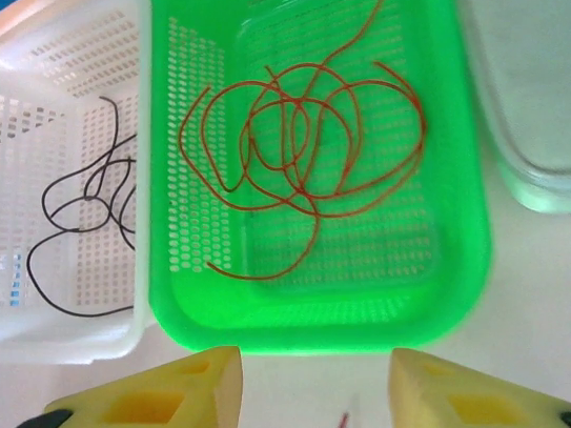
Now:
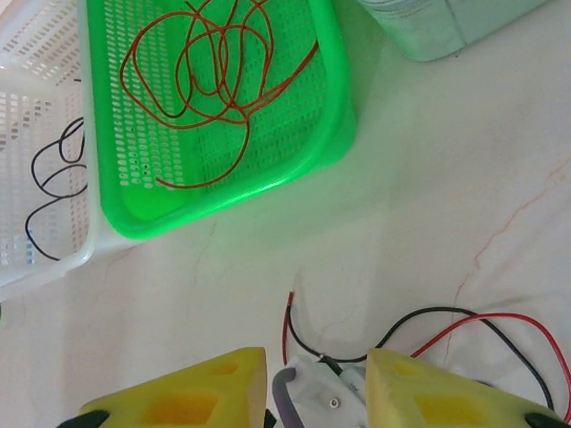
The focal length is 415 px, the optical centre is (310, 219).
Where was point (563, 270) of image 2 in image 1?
out of view
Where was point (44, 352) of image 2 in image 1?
[25, 395]
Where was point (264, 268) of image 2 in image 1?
[315, 379]
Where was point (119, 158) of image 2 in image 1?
[171, 238]
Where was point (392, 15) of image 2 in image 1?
[545, 192]
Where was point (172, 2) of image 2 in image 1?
[237, 45]
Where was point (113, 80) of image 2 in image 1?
[170, 138]
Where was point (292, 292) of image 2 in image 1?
[347, 414]
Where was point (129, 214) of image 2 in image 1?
[181, 311]
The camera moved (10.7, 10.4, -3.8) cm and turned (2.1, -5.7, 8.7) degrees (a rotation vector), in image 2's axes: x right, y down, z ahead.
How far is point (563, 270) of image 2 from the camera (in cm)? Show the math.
Match in image 1: out of view, so can't triangulate
Depth by eye ≈ 27.0 cm
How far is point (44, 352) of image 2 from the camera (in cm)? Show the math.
Match in image 1: (25, 395)
Lens distortion: small
Corrected for the turn = (25, 395) rotated by (-2.1, 5.7, -8.7) degrees = (107, 439)
Parallax in y = 439 − 352 = 87 px
Pixels from centre = 439 − 219 = 220 px
Depth = (focal length × move down − pixels from centre × move ahead) ÷ parallax = (415 × 10.4 − 220 × (-3.8)) ÷ 87 = (4316 − (-836)) ÷ 87 = 5152 ÷ 87 = 59.2 cm
